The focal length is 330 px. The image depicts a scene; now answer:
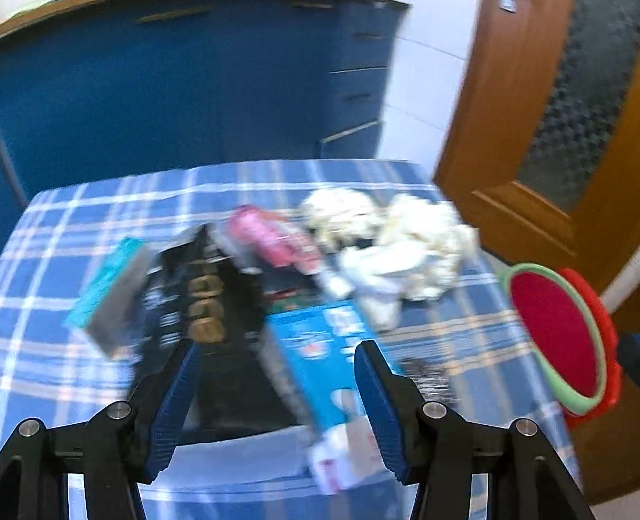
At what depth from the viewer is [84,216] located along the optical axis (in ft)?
0.982

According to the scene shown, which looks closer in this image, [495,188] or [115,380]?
[115,380]

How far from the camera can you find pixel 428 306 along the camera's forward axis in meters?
0.281

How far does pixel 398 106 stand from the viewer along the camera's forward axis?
1.176 m

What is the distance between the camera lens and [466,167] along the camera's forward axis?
105.5cm

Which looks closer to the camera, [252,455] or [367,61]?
[252,455]

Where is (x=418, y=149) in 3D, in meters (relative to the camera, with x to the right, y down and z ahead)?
(0.408, -0.443, 1.234)

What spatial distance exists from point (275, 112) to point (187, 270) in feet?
2.429

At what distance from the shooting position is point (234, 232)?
23.7 cm

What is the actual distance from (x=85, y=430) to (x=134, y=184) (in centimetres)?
36.1

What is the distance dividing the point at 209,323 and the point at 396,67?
1.253m

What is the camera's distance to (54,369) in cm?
18.3

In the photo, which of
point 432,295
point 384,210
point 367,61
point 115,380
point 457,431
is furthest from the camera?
point 367,61

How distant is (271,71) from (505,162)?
80.0cm

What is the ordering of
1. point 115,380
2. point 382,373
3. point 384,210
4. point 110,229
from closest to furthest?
1. point 382,373
2. point 115,380
3. point 110,229
4. point 384,210

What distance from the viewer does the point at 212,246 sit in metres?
0.202

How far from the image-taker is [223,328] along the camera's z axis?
0.157 metres

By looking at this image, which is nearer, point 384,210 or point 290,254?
point 290,254

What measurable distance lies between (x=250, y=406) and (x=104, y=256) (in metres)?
0.230

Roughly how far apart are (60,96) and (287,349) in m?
0.546

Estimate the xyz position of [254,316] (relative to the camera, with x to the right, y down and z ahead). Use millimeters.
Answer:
(-36, 32, 179)

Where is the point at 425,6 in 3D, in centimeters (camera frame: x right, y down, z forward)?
(40.6, -88.5, 85.4)

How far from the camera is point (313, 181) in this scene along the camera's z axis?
1.250ft
